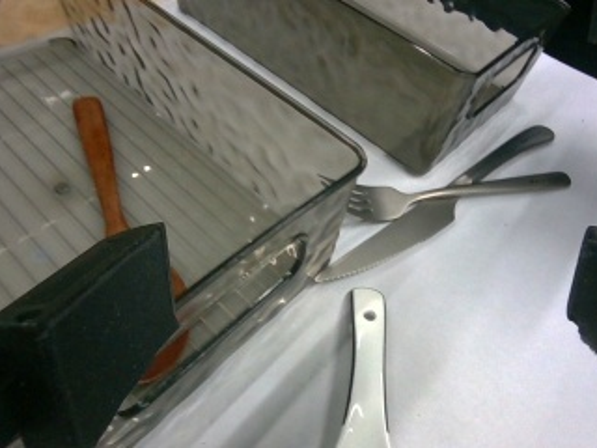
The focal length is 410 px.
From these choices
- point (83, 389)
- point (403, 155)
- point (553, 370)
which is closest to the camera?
point (83, 389)

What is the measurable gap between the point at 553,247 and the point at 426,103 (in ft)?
0.390

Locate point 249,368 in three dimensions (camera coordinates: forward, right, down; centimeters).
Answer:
(17.8, -2.1, 6.3)

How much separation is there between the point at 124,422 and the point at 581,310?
0.134 meters

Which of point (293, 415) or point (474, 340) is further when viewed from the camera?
point (474, 340)

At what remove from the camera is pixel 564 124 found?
31.2 cm

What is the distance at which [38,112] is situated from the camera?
10.01 inches

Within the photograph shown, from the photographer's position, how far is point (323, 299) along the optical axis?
0.662 ft

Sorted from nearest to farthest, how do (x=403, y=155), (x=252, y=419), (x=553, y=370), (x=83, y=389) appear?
(x=83, y=389) → (x=252, y=419) → (x=553, y=370) → (x=403, y=155)

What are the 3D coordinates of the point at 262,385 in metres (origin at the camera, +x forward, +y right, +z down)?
(0.175, -0.015, 0.069)

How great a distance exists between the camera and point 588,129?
1.023 feet

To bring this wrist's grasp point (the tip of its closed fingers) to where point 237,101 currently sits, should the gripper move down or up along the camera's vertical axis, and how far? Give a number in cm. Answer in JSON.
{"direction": "up", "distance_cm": 6.6}

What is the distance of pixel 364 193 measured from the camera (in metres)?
0.238

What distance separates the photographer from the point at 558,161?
0.284 m

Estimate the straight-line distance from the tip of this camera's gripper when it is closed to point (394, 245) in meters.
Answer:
0.115

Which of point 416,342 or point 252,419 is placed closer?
point 252,419

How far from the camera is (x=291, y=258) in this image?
167 millimetres

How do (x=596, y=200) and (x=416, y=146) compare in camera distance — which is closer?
(x=416, y=146)

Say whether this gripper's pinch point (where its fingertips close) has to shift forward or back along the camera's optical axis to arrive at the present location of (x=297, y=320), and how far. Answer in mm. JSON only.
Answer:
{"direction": "forward", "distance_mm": 83}

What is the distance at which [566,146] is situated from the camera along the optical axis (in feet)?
0.969

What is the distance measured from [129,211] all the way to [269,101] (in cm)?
9.8

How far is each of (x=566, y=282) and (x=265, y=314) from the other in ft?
0.574

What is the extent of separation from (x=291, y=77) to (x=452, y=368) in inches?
8.53

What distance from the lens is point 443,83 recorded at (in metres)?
0.207

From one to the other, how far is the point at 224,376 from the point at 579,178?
0.274 meters

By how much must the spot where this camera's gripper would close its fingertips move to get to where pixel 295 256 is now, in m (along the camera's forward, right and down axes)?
(0.055, -0.021, 0.007)

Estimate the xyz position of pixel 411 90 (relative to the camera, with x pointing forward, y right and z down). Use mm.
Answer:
(224, 64, -76)
